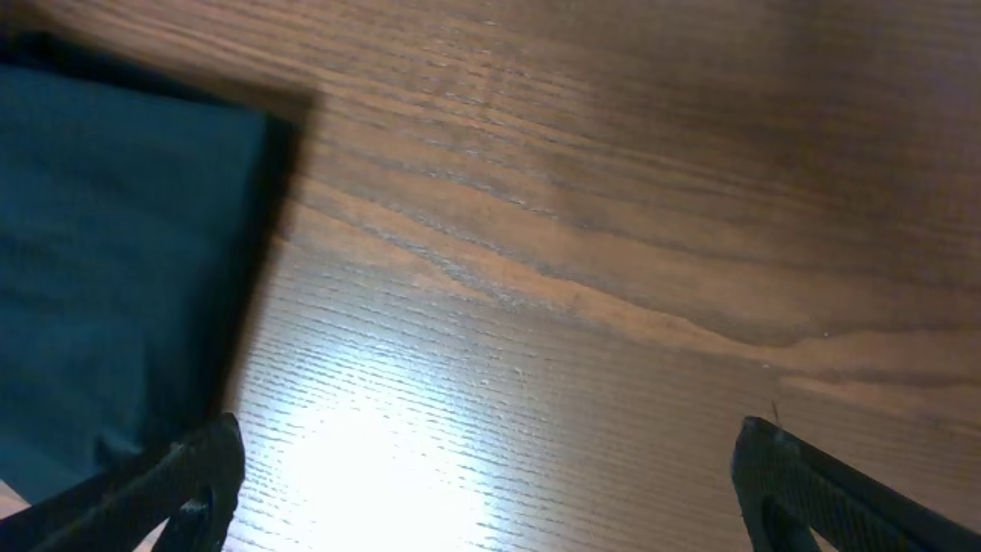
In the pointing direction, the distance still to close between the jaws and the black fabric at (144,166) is 17 cm.
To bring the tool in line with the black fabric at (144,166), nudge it left.
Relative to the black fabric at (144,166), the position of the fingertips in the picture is lower.
